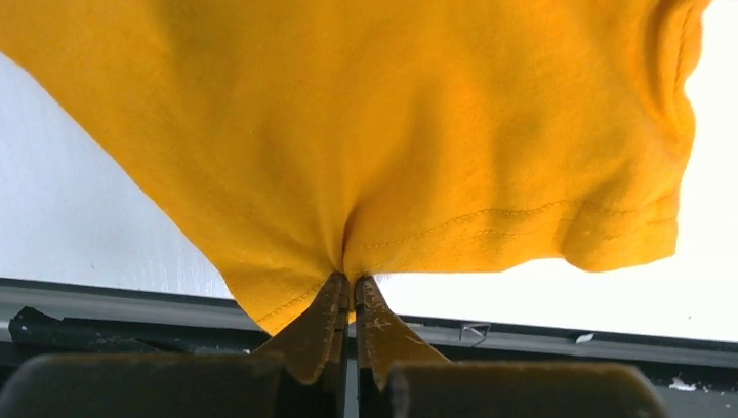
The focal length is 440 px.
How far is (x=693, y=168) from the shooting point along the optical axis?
131 mm

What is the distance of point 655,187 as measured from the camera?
124 mm

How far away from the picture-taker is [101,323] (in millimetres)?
164

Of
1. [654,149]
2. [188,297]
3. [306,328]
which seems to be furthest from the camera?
[188,297]

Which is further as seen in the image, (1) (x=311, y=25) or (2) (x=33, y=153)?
(2) (x=33, y=153)

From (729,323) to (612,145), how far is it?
3.76 inches

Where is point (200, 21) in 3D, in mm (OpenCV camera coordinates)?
(-42, -47, 110)

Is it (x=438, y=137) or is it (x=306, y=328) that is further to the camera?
(x=438, y=137)

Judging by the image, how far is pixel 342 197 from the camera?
0.427 ft

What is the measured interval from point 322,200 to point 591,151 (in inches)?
2.99

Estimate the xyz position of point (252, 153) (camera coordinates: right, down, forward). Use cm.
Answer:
(-3.3, -1.6, 12.5)

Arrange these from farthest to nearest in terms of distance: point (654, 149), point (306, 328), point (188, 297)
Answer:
1. point (188, 297)
2. point (654, 149)
3. point (306, 328)

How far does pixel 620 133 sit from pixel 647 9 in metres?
0.029

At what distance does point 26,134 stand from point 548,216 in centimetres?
15.7

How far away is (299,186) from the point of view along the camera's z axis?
0.423 feet

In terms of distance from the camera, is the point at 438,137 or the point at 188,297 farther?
the point at 188,297

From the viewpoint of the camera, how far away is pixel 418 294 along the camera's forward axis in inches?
6.11

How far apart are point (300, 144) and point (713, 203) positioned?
0.414 ft

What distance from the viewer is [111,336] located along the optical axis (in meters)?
0.165

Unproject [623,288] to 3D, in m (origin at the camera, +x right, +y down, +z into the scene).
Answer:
(0.088, 0.027, 0.152)

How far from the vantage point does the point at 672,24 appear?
0.105 m

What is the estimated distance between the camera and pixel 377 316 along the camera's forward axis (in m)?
0.103

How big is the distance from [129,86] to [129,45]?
0.035 ft
